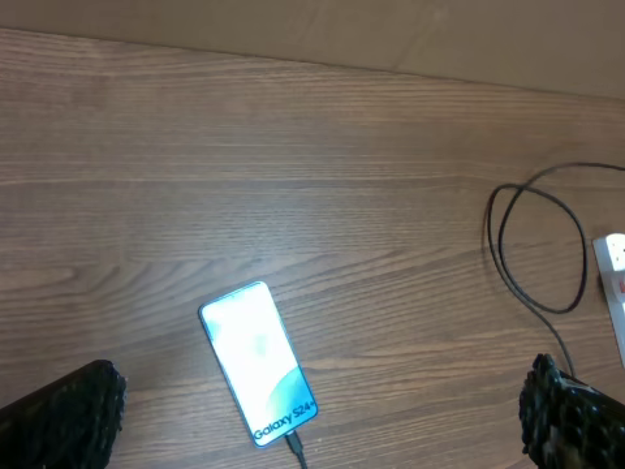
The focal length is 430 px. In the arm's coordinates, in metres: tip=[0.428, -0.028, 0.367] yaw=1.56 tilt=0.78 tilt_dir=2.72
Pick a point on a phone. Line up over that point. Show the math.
Phone: at (240, 317)
Spot straight below the gripper: (192, 350)
Gap right in the image ≈ 0.046 m
Gap up in the image ≈ 0.035 m
Image right, in the arm's axes = (cos(yaw), sin(yaw)) = (cos(1.56), sin(1.56)) = (0.011, 1.000)
Image up, in the arm's axes = (-sin(yaw), cos(yaw)) = (-1.000, 0.011)
Move = gap right * image right + gap up * image up = 0.046 * (0.011, 1.000) + 0.035 * (-1.000, 0.011) = (-0.034, 0.046) m
Goal = tip + move = (0.428, -0.028) + (-0.034, 0.046) = (0.394, 0.018) m
Distance to move = sqrt((-0.034)^2 + 0.046^2) = 0.057 m
Lined up before the move (within 0.02 m)? 0.057 >= 0.02, so no
